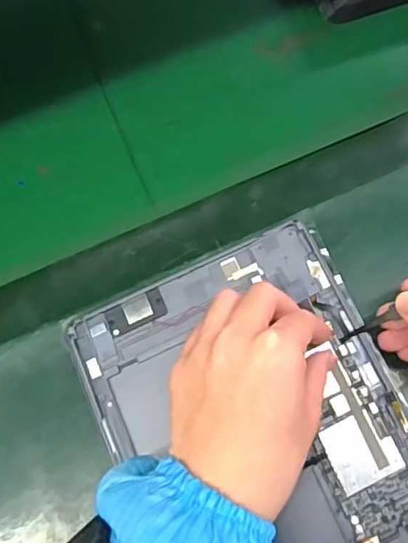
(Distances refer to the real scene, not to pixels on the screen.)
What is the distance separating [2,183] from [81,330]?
0.160 meters

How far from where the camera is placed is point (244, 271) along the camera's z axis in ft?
1.226

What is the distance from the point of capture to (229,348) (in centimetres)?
28.1

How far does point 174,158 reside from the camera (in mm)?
442

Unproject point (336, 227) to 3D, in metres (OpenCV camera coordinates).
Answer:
(0.095, -0.032, 0.398)

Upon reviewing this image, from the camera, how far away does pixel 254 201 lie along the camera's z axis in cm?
40.8

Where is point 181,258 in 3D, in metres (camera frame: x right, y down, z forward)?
(-0.015, -0.010, 0.406)

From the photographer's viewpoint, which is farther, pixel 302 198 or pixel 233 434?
pixel 302 198

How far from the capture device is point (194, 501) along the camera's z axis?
252 mm

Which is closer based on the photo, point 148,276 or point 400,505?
point 400,505

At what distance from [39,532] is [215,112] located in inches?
12.43

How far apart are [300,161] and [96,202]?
15.9 cm

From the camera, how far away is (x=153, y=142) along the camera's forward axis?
449 mm

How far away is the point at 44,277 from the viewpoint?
0.410 m

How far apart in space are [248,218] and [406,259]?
0.380 ft

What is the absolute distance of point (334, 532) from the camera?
1.085 feet

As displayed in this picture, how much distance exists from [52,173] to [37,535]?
0.827ft

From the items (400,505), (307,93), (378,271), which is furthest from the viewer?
(307,93)

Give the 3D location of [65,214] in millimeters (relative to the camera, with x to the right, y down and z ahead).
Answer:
(-105, -44, 451)

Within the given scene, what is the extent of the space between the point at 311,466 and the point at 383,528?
2.05 inches

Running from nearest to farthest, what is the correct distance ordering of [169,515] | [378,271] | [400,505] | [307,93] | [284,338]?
1. [169,515]
2. [284,338]
3. [400,505]
4. [378,271]
5. [307,93]

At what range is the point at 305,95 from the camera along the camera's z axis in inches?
17.38

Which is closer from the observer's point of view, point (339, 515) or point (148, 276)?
point (339, 515)
